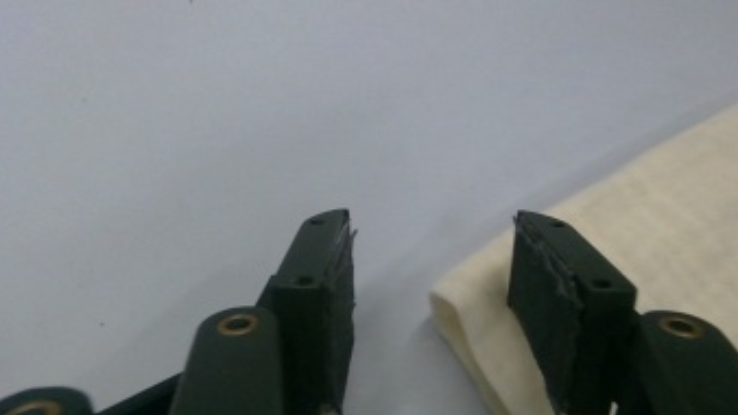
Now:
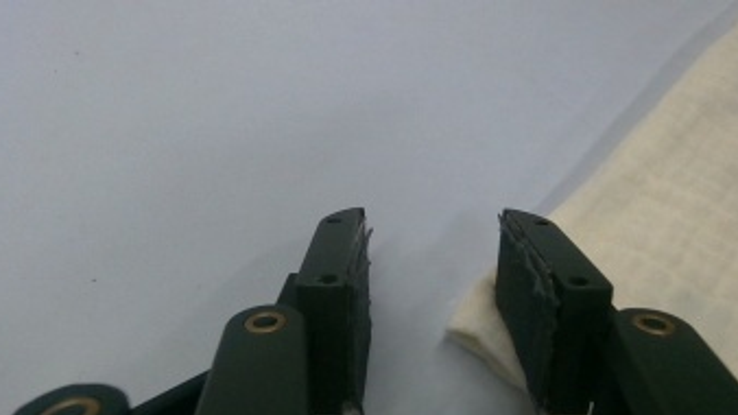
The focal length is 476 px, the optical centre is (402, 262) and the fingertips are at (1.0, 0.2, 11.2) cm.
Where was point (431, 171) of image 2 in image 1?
[421, 178]
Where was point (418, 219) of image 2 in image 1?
[406, 224]
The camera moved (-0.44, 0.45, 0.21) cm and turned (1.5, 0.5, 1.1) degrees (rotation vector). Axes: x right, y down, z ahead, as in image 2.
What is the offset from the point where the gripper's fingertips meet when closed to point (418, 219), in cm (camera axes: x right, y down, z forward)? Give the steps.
Match in image 1: (406, 224)
Lens distortion: small
Without the rotation = (406, 224) rotated by (-1.5, -0.5, -1.1) degrees = (401, 236)
Disparity in x = 401 - 418 = -17 px
Pixels from centre = 401 - 402 = -1 px
Depth = (focal length * move right - pixels from centre * move ahead) / disparity = (476 * (-0.44) - (-1) * 0.21) / (-17) = (-209.44 - (-0.21)) / (-17) = -209.23 / (-17) = 12.3 cm
Right of the camera = (x - centre x) * depth / focal length = (418 - 402) * 12.3 / 476 = 0.4 cm
Down from the camera = (y - centre y) * depth / focal length = (219 - 262) * 12.3 / 476 = -1.1 cm
From the fingertips = (right, down, depth) - fingertips = (0.4, -1.1, 12.3) - (1.0, 0.2, 11.2) = (-0.6, -1.3, 1.1) cm
Between the fingers? maybe
